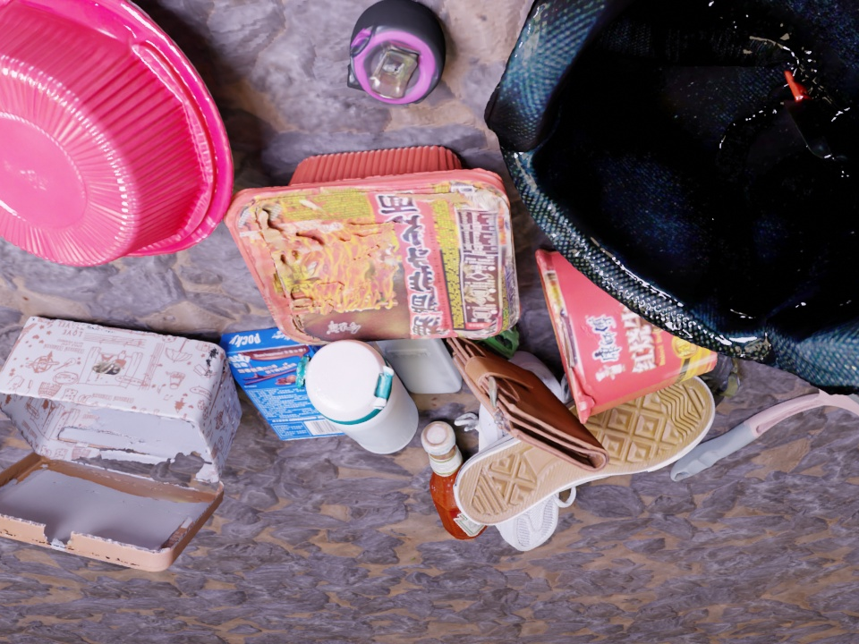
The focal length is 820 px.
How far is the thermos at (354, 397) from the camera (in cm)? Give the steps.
Opposite edges: (317, 350), (409, 442)
Physical size parallel to the image plane: about 10.8 cm
Apparent size = sqrt((409 - 317)^2 + (442 - 350)^2) = 130 px
Depth = focal length * physical size / apparent size = 820 * 10.8 / 130 = 68.1 cm
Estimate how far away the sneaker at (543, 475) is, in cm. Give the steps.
Opposite edges: (455, 498), (714, 410)
Physical size parallel to the image plane: about 24.5 cm
Apparent size = sqrt((714 - 455)^2 + (498 - 410)^2) = 274 px
Depth = focal length * physical size / apparent size = 820 * 24.5 / 274 = 73.3 cm
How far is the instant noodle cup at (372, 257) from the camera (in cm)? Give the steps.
Opposite edges: (229, 232), (512, 232)
Physical size parallel to the image plane: about 20.1 cm
Apparent size = 512 - 229 = 283 px
Depth = focal length * physical size / apparent size = 820 * 20.1 / 283 = 58.2 cm
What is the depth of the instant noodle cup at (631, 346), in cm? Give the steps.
Opposite edges: (540, 249), (606, 410)
Physical size parallel to the image plane: about 13.2 cm
Apparent size = sqrt((606 - 540)^2 + (410 - 249)^2) = 174 px
Depth = focal length * physical size / apparent size = 820 * 13.2 / 174 = 62.2 cm
